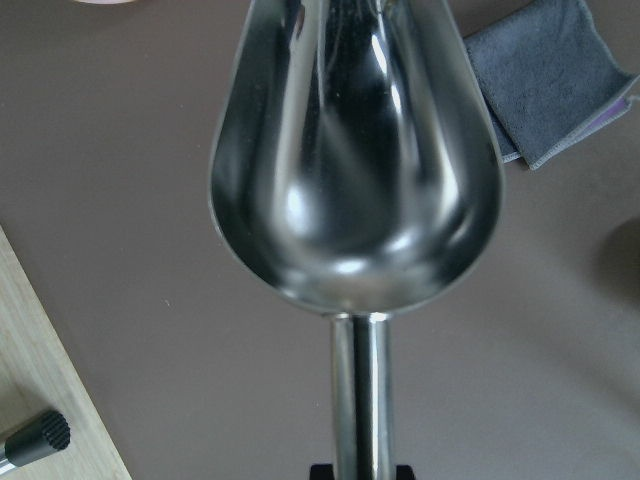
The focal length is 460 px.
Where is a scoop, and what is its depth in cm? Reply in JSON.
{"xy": [356, 170], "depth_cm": 12.1}
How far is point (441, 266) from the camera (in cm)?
12.9
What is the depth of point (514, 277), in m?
0.415
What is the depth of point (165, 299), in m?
0.392
